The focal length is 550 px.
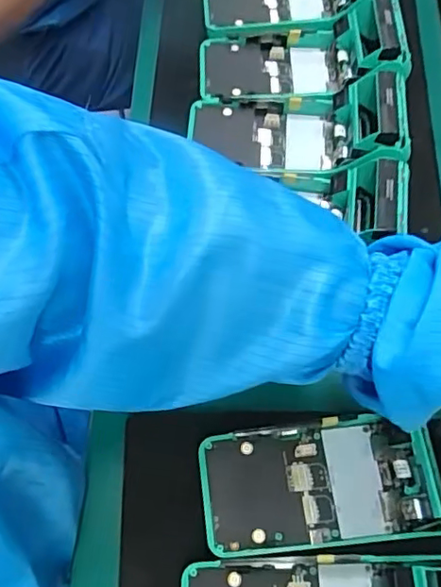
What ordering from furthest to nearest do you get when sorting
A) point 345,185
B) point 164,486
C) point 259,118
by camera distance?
point 259,118
point 345,185
point 164,486

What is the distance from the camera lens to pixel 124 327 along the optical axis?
0.235 meters

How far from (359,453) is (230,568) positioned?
111mm

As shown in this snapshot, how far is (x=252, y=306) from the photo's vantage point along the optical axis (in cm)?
26.5

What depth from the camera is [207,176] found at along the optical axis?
0.270 meters

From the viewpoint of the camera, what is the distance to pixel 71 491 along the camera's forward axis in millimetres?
342

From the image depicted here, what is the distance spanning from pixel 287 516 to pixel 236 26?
41.8cm

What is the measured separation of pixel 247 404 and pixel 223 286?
0.507 feet

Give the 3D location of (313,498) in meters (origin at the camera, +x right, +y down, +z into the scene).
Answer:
(0.058, 0.132, 0.349)

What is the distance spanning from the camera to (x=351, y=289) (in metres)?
0.277

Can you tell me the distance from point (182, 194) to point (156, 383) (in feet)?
0.301

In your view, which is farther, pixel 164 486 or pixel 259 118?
pixel 259 118

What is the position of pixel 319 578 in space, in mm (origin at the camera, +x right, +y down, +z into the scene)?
(60, 174, 332)

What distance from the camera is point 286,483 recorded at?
1.150 ft

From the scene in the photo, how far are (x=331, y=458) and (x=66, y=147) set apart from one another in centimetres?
25.7

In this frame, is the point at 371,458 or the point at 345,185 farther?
the point at 345,185

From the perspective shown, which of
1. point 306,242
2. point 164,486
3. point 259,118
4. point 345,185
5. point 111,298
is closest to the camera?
point 111,298

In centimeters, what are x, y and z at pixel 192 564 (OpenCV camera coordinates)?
(-1.7, 16.3, 32.5)

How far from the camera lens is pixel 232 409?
0.386 m

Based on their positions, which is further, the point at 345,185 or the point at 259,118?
the point at 259,118

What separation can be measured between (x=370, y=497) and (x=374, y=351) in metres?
0.129

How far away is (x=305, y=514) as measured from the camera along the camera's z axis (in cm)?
34.4

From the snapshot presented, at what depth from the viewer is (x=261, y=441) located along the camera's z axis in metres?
0.358
